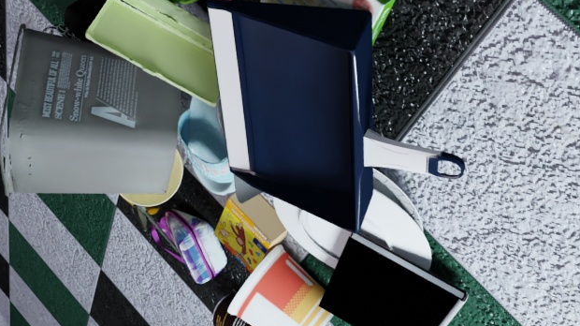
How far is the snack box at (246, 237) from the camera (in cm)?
127.0
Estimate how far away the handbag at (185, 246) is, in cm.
148.2
